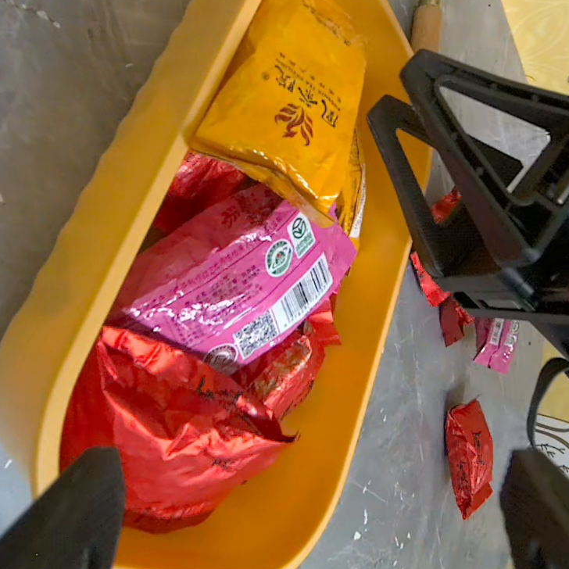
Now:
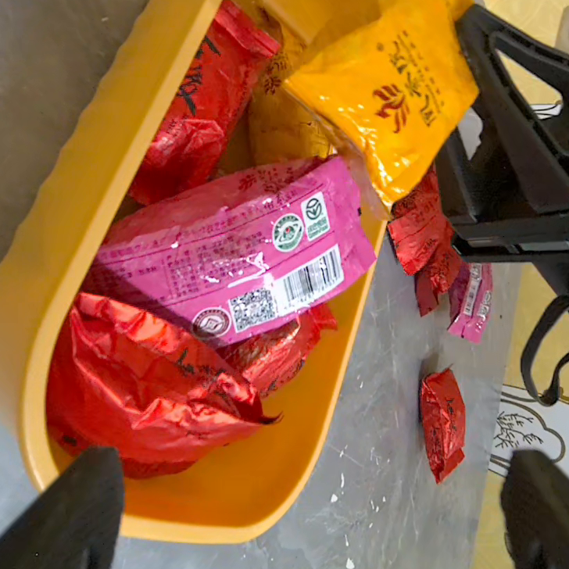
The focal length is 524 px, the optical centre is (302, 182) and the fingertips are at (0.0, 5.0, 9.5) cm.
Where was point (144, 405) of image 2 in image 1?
[172, 433]
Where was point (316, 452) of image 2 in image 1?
[338, 488]
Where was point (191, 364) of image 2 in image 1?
[210, 390]
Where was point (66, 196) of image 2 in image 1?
[88, 238]
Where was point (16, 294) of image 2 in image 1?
[36, 337]
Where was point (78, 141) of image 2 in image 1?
[98, 183]
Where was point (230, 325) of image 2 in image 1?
[237, 355]
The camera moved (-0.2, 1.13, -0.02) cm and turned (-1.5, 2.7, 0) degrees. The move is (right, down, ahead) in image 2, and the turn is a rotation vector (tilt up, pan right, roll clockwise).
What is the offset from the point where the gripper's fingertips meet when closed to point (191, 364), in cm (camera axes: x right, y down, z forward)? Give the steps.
Same point in image 1: (210, 390)
Lens distortion: small, but non-square pixels can throw off triangulation
Depth by eye ≈ 18.2 cm
Right of the camera ≈ -3.8 cm
Down from the camera ≈ 5.9 cm
Offset = (right, down, depth) - fingertips = (-3.8, 5.9, 18.2) - (0.0, 5.0, 9.5) = (-3.8, 0.9, 8.7) cm
Would closing now pinch that exact spot? no
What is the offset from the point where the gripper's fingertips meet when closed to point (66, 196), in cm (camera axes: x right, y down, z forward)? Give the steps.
Same point in image 1: (88, 238)
Lens distortion: small, but non-square pixels can throw off triangulation
Depth by eye ≈ 17.0 cm
Right of the camera = (x - centre x) * depth / focal length = (66 - 302) * 17.0 / 524 = -7.7 cm
Down from the camera = (y - centre y) * depth / focal length = (196 - 182) * 17.0 / 524 = 0.5 cm
Offset = (right, down, depth) - fingertips = (-7.7, 0.5, 17.0) - (0.0, 5.0, 9.5) = (-7.7, -4.5, 7.5) cm
Would closing now pinch that exact spot? no
